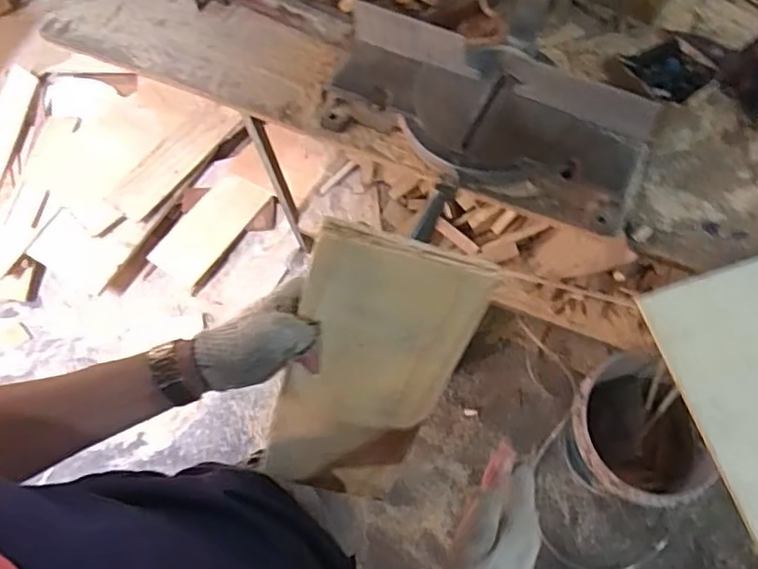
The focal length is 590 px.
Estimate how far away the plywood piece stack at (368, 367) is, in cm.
52.4
